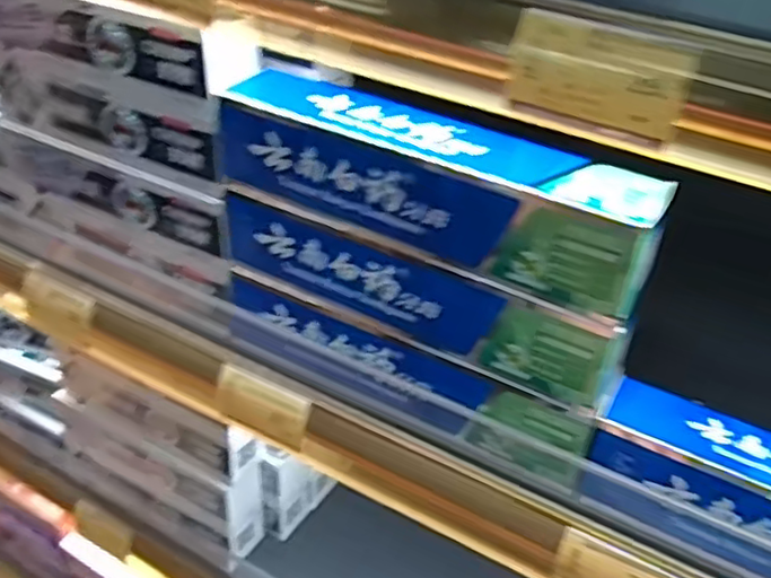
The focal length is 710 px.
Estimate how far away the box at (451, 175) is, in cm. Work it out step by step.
Opposite edges: (221, 124), (653, 255)
Physical span ≈ 22.6 cm
Span in the image = sqrt((653 - 221)^2 + (255 - 124)^2) = 451 px
Depth = focal length * physical span / span in the image = 710 * 22.6 / 451 = 35.6 cm
